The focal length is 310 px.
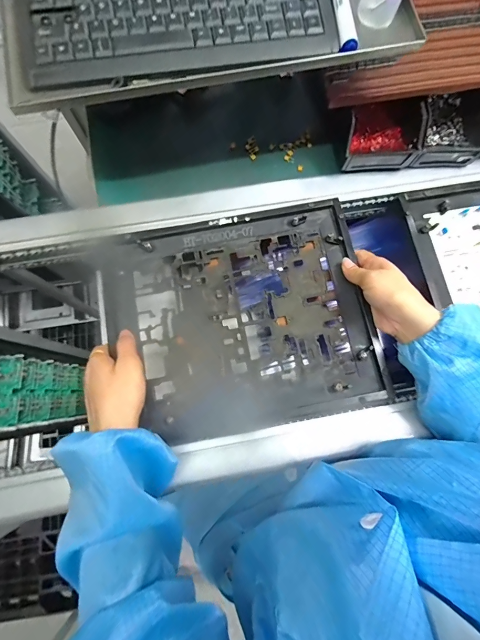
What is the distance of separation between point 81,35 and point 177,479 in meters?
0.459

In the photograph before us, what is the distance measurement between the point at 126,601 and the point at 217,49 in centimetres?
50.0

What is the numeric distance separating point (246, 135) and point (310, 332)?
372mm

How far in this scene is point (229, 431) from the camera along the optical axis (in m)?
0.379

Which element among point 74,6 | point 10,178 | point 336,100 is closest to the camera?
point 74,6

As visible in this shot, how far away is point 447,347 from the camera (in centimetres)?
31.3

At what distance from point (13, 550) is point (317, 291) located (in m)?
1.194

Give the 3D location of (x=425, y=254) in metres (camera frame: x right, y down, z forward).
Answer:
(0.253, -0.090, 0.420)

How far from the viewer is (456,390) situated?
308mm

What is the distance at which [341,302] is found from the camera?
0.401 m

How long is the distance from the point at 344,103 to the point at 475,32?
7.67 inches

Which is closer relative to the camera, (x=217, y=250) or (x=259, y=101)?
(x=217, y=250)

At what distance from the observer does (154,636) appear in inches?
9.72

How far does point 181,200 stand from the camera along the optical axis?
0.460 meters

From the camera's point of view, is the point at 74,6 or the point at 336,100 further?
the point at 336,100

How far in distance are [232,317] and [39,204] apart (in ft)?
2.249

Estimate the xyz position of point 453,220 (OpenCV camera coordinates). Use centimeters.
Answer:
(30.4, -14.1, 43.9)

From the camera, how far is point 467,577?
6.73 inches

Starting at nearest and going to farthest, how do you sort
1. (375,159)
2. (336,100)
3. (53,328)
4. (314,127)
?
1. (336,100)
2. (375,159)
3. (314,127)
4. (53,328)

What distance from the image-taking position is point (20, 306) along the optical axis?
1.028 m

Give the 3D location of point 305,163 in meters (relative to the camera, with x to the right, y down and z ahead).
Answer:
(0.096, -0.231, 0.455)

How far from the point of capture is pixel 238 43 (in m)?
0.295

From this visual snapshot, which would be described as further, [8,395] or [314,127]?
[8,395]
